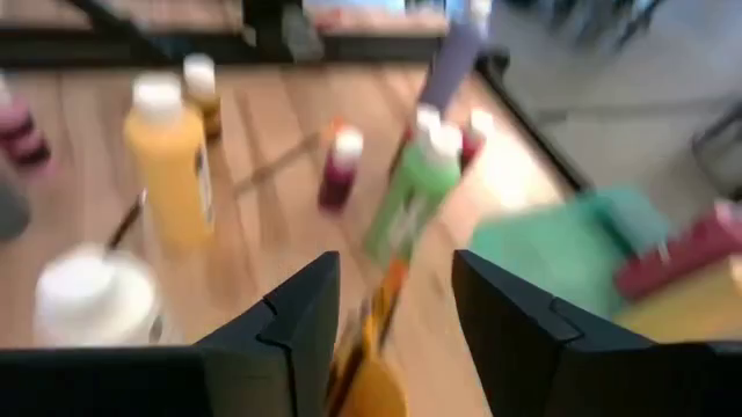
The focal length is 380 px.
Of two statements, 'the white bottle at (96,289) is left of the centre' and 'the white bottle at (96,289) is right of the centre', which is false, the second or the first?
the second
Suppose someone pokes the yellow bottle at (164,126) so it slides left in the picture; does it go away from the centre or toward the centre of the frame?
away from the centre
From the wrist camera's view, which side of the white cap at (158,100) faces away from the gripper: left or right?
left
Would the white bottle at (96,289) be left of centre in a horizontally flipped copy of this image?
no
Which way should the camera pan to push the white cap at (158,100) further from the centre of the view, left or right?
right
